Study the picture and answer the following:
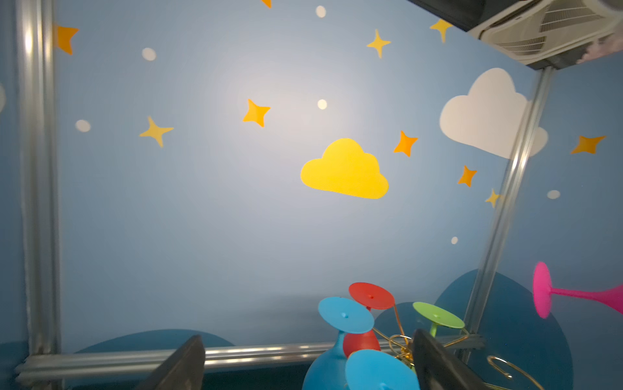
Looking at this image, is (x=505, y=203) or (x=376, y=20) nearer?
(x=376, y=20)

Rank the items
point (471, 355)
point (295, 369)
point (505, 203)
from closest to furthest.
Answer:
point (295, 369), point (505, 203), point (471, 355)

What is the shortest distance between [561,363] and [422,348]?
869mm

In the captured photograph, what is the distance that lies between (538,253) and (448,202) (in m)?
0.284

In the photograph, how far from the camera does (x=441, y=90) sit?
593 mm

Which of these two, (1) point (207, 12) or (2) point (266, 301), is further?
(2) point (266, 301)

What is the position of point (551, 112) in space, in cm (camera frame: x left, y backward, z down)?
(-72.0, -64.7, -27.6)

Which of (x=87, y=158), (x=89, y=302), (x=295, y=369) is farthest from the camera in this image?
(x=295, y=369)

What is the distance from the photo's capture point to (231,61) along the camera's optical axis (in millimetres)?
445

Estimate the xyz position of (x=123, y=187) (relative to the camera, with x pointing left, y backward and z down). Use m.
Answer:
(0.366, -0.433, -0.046)

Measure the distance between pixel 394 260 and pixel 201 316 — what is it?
21.50 inches

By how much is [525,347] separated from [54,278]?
119.7cm

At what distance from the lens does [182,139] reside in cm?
44.7

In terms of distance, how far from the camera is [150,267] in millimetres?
476

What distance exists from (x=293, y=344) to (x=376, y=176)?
0.487 meters

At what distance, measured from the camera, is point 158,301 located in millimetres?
495

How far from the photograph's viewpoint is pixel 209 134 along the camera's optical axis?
458 millimetres

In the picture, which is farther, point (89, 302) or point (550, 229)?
point (550, 229)

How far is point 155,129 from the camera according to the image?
16.96 inches

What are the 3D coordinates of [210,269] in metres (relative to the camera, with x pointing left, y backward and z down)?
(0.229, -0.514, 0.127)

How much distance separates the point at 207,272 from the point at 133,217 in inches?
7.26

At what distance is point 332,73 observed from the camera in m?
0.504

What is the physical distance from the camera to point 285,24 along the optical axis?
1.505ft
